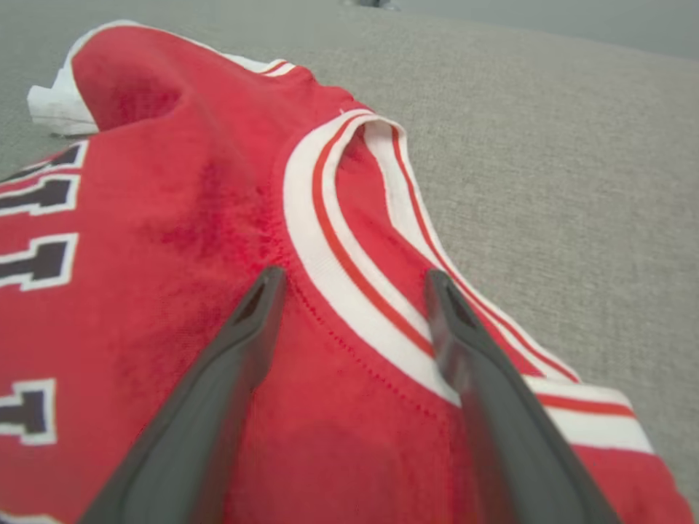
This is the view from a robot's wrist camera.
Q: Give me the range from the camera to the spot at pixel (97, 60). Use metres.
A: 0.126 metres
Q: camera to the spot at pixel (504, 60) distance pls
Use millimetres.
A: 221 millimetres
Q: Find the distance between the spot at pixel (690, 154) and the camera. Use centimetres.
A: 16.7 centimetres
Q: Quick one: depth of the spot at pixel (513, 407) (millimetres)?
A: 66 millimetres
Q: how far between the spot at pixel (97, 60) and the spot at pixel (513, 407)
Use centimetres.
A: 17.0 centimetres
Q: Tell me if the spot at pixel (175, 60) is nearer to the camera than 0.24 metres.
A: yes
